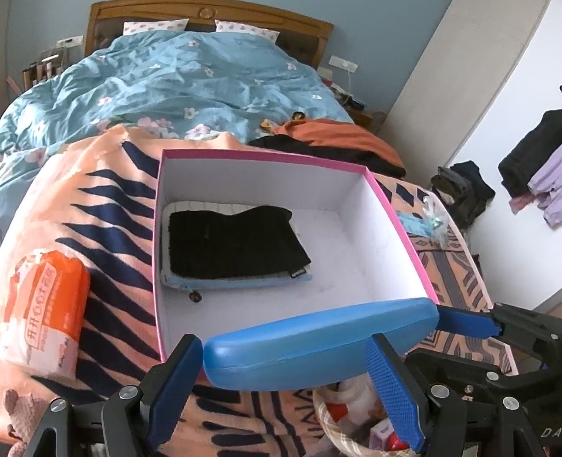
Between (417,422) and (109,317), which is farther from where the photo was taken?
(109,317)

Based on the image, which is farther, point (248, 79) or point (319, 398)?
point (248, 79)

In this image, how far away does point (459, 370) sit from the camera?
96 millimetres

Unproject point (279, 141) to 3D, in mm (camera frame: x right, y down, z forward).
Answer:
(-4, -249, 740)

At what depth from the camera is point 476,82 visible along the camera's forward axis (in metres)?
1.317

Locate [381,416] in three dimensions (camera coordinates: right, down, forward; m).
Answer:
(0.111, 0.200, 0.224)

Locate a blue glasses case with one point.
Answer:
(314, 340)

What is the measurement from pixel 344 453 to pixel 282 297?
199 mm

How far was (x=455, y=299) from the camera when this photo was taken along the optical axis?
43.3cm

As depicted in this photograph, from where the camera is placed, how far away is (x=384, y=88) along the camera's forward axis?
80.27 inches

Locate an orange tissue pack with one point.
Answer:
(45, 309)

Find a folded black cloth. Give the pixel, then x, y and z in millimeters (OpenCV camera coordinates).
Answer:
(236, 244), at (-54, 19, 325)

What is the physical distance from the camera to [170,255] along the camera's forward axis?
269 millimetres

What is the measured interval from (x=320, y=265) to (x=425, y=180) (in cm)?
186.6

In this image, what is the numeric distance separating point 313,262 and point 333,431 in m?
0.234

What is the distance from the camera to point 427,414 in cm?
5.6

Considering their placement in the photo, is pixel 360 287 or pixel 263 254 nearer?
pixel 263 254

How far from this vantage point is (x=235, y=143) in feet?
1.654

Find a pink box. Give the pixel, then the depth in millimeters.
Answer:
[267,157], 343 millimeters

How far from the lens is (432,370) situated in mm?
107

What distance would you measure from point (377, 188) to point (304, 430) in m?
0.328
